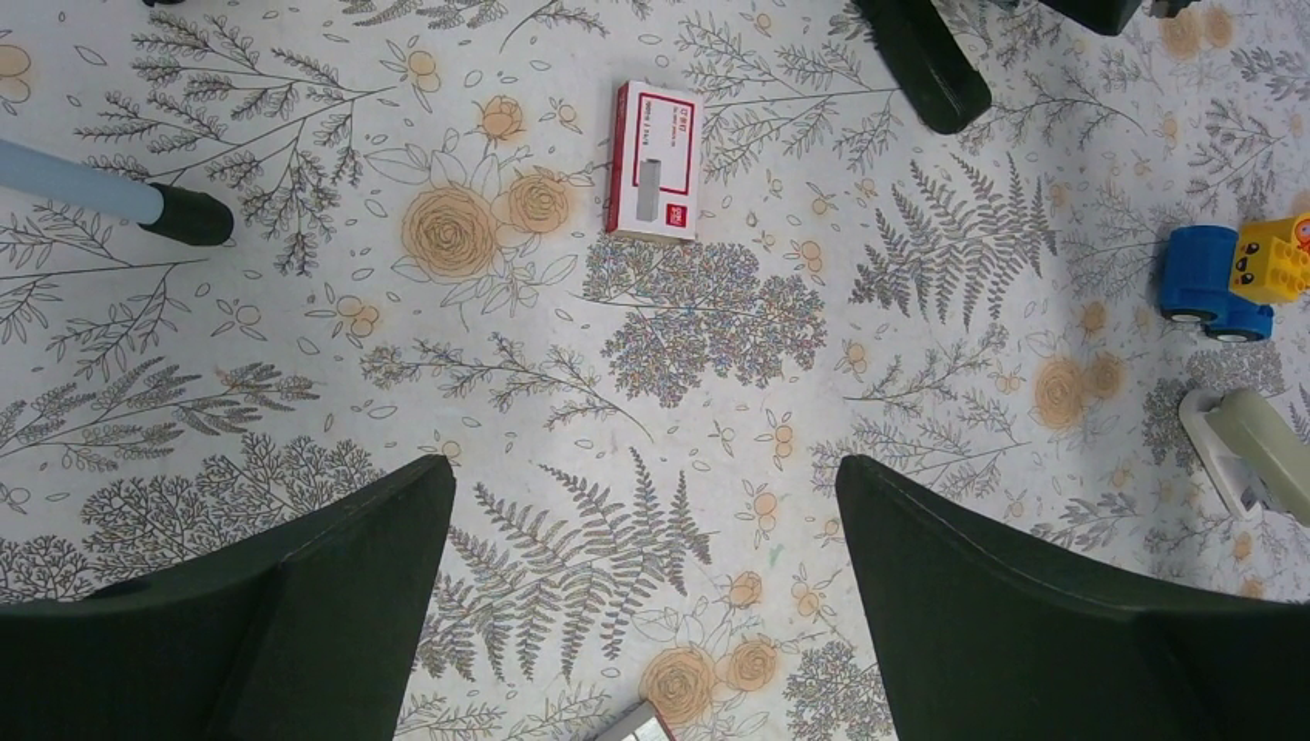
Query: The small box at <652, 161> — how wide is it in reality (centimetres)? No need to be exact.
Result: Approximately 4 centimetres.
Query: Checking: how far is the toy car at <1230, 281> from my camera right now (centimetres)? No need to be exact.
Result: Approximately 40 centimetres.
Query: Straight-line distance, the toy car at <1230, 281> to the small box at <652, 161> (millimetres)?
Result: Approximately 373 millimetres.
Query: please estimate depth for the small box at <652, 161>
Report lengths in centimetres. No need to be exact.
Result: Approximately 30 centimetres.
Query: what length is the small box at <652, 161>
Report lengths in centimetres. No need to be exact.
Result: Approximately 7 centimetres.
